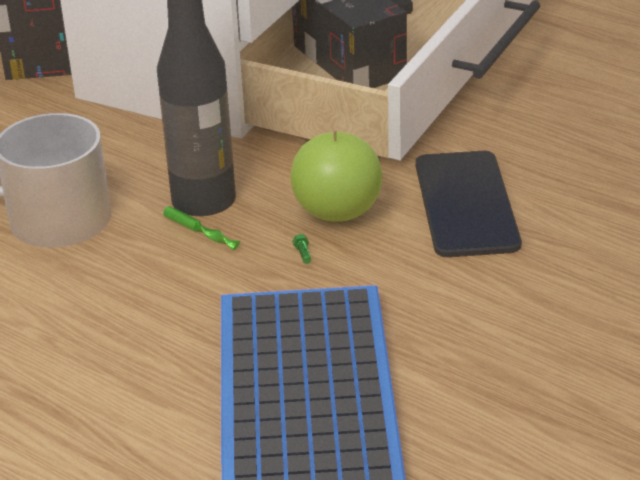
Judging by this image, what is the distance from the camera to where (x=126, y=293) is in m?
1.237

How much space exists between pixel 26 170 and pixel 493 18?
1.752 ft

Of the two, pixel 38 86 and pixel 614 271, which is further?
pixel 38 86

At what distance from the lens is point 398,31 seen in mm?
1459

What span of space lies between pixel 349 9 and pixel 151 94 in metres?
0.215

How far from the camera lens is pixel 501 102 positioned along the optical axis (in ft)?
4.831

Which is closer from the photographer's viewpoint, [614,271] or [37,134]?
[614,271]

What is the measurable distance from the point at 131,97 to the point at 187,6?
268mm

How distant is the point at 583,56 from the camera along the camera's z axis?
1.544 metres

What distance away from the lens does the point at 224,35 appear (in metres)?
1.372

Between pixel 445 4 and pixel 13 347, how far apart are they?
68.4 centimetres

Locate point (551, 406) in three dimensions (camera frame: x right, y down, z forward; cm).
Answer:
(17.5, 12.6, 110.5)

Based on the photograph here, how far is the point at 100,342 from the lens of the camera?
1.185m

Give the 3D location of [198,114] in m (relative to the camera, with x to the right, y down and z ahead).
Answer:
(-0.105, -0.108, 1.264)

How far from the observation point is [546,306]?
1.203 metres

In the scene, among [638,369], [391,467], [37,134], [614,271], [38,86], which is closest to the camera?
[391,467]

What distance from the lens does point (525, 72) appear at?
1.520 metres
